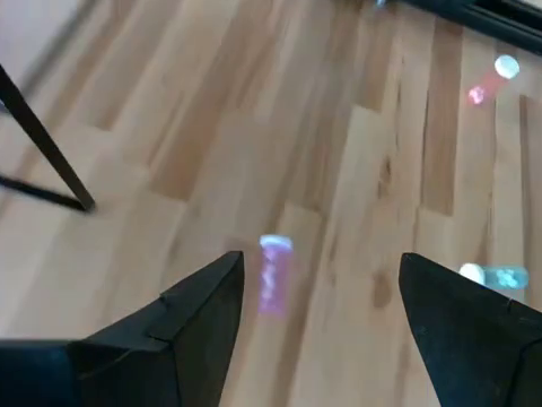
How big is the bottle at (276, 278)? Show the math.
Actual size ~ 6.9 cm
Edges: (276, 235), (276, 314)
Size in pixels = 314 - 235 = 79 px
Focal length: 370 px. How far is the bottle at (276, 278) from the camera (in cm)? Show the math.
Distance from the camera = focal length * actual size / size in pixels = 370 * 6.9 / 79 = 32.3 cm
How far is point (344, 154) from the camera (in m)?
0.39
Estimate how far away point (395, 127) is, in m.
0.42
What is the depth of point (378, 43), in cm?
46.8
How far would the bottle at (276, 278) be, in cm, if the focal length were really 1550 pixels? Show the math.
Distance from the camera = focal length * actual size / size in pixels = 1550 * 6.9 / 79 = 135.4 cm
